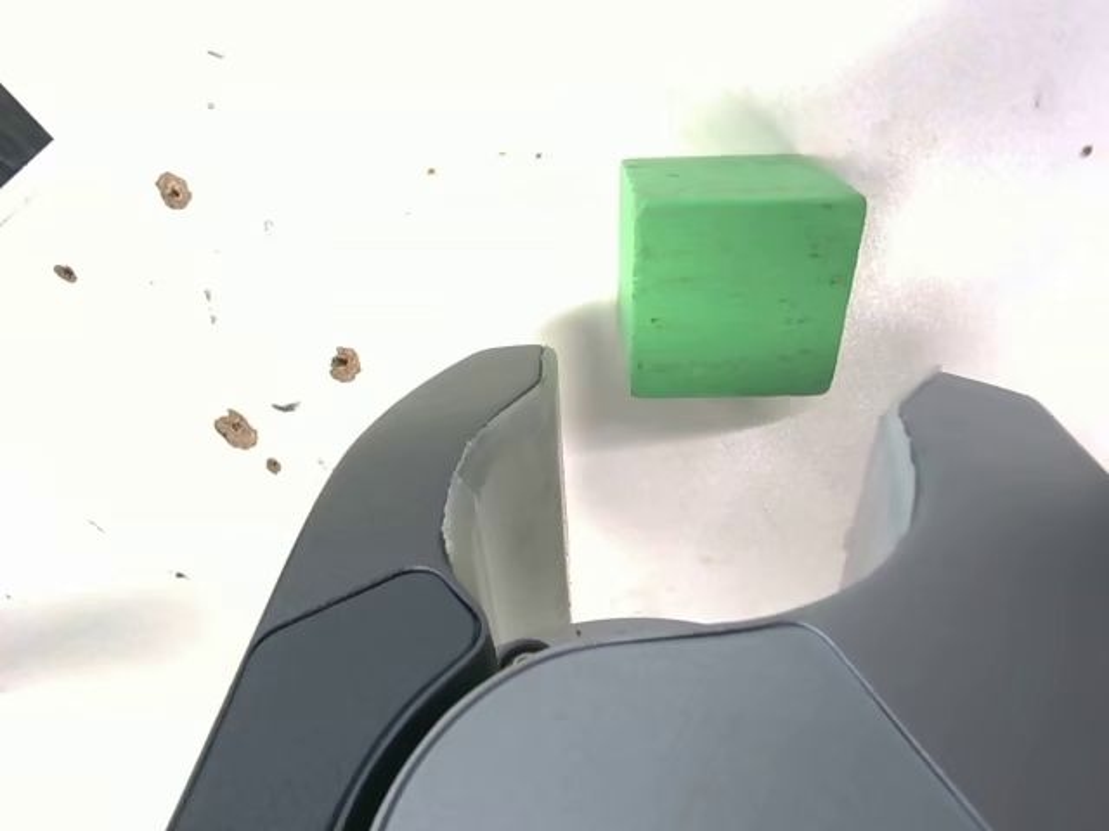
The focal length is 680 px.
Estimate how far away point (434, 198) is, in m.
0.15
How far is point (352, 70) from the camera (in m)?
0.14
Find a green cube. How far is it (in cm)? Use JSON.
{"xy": [737, 272], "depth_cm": 12.2}
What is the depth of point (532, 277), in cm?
16.4
